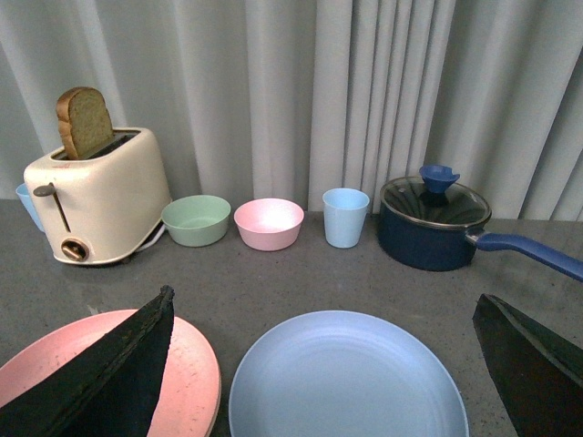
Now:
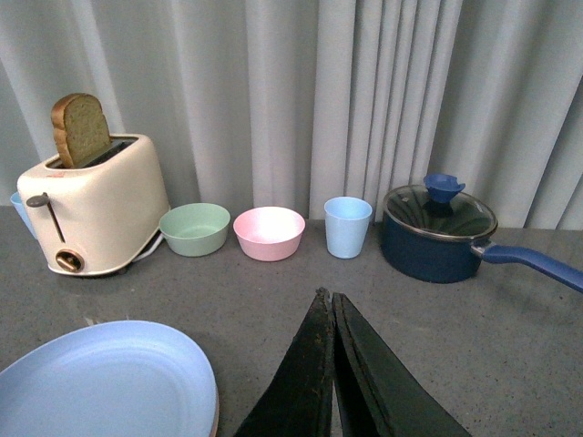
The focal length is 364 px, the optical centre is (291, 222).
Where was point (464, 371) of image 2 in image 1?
[457, 353]
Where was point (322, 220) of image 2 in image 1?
[321, 212]
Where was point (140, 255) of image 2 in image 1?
[143, 245]
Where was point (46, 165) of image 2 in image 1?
[52, 156]
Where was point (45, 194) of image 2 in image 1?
[51, 184]
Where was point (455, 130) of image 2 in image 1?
[451, 123]
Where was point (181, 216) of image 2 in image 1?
[183, 207]
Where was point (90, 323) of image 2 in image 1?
[96, 310]
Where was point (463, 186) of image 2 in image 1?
[457, 176]
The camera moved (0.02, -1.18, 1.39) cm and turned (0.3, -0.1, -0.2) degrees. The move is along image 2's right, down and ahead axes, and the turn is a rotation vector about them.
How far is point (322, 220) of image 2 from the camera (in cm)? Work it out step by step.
Same point in image 1: (321, 212)
Lens distortion: small
Corrected for the turn = (321, 212) rotated by (-0.3, 0.1, 0.2) degrees = (322, 214)
Parallax in y = 214 - 220 = -6 px, too small to triangulate
Depth: about 67.7 cm
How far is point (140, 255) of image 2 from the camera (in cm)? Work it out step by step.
Same point in image 1: (143, 245)
Lens distortion: small
Corrected for the turn = (143, 245) rotated by (-0.3, 0.1, 0.2) degrees = (144, 246)
Parallax in y = 246 - 255 = -9 px, too small to triangulate
Depth: about 57.3 cm
